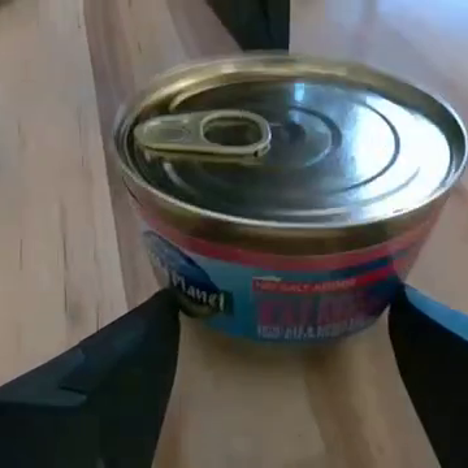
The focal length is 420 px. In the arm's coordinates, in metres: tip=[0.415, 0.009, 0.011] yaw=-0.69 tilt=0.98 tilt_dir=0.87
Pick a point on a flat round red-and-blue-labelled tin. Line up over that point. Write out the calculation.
Flat round red-and-blue-labelled tin: at (290, 195)
Spot straight below the gripper: (290, 306)
Offset right in the image ≈ -0.003 m
Offset up in the image ≈ 0.011 m
Image right, in the arm's axes = (cos(yaw), sin(yaw)) = (cos(-0.69), sin(-0.69)) = (0.771, -0.637)
Image up, in the arm's axes = (-sin(yaw), cos(yaw)) = (0.637, 0.771)
Move = offset right × image right + offset up × image up = -0.003 × (0.771, -0.637) + 0.011 × (0.637, 0.771) = (0.005, 0.010) m
New position = tip + move = (0.415, 0.009) + (0.005, 0.010) = (0.420, 0.019) m
Length of the move = √(0.005² + 0.010²) = 0.011 m
Lined up before moving (within 0.02 m)? 0.011 < 0.02, so yes
